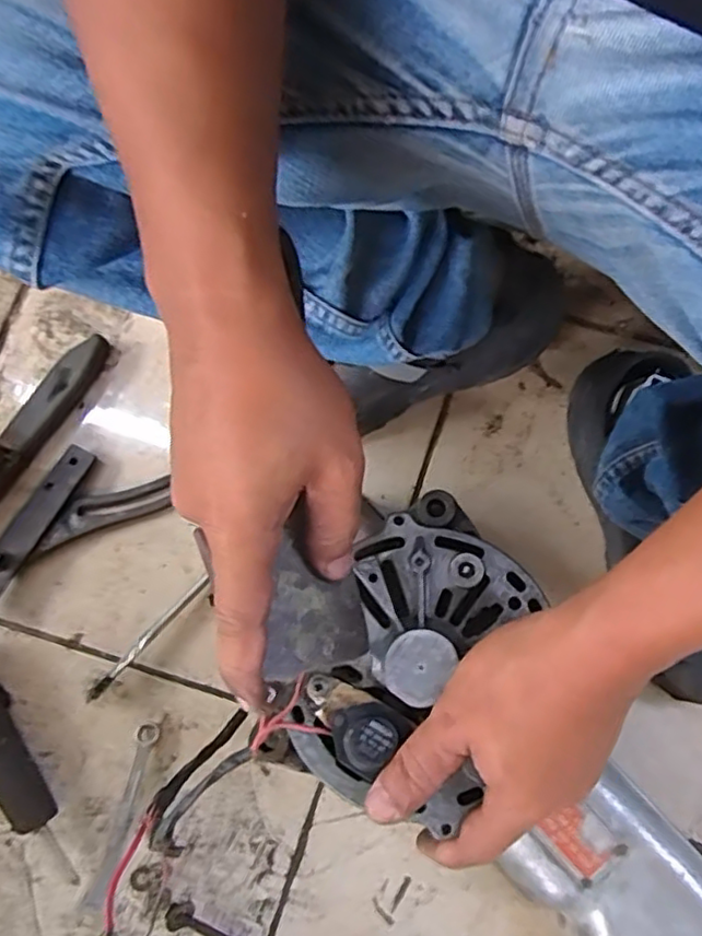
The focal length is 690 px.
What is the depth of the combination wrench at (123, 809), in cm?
52.9
